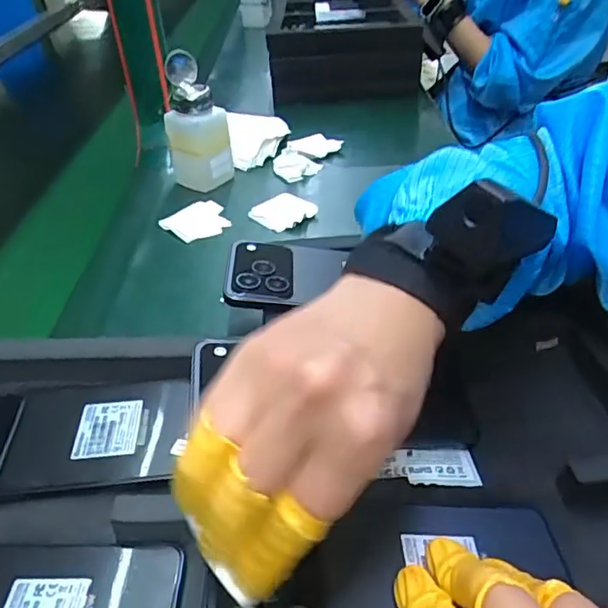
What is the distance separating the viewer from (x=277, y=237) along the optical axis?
1.766 feet

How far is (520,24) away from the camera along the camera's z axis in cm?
84.7

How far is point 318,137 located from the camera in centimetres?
68.2

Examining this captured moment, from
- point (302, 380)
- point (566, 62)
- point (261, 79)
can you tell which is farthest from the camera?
point (261, 79)

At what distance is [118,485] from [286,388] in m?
0.16

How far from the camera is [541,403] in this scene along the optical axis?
1.125 ft

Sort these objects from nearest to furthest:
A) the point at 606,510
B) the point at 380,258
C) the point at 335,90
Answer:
the point at 380,258 < the point at 606,510 < the point at 335,90

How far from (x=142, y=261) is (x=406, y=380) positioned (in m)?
0.35

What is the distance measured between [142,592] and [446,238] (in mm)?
210

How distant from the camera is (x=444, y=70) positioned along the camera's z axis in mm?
1080

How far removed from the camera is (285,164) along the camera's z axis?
2.045 ft

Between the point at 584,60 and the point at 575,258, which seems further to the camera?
the point at 584,60

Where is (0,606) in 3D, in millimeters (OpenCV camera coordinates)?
(-137, 137, 252)

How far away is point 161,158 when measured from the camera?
0.65m

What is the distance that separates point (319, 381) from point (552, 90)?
3.023 ft

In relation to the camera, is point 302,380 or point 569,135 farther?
point 569,135

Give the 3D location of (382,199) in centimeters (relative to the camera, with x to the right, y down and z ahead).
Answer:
(4.6, -6.2, 32.8)

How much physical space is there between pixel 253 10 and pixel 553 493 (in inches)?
47.39

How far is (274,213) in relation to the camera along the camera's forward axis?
1.815ft

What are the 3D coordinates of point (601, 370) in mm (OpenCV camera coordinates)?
(183, 41, 344)

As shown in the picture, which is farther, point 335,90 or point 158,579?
point 335,90

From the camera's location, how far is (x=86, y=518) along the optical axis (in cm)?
29.0

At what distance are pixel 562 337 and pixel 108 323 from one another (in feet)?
1.15
